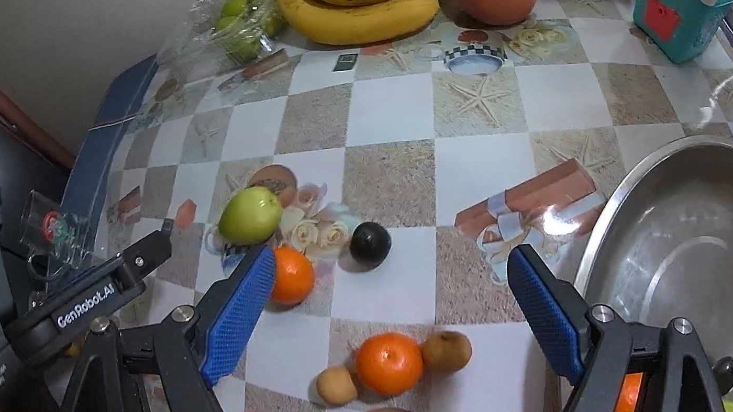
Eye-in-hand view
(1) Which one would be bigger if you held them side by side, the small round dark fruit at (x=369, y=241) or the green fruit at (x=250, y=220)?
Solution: The green fruit
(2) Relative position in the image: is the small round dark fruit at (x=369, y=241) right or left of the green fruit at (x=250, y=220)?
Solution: Right
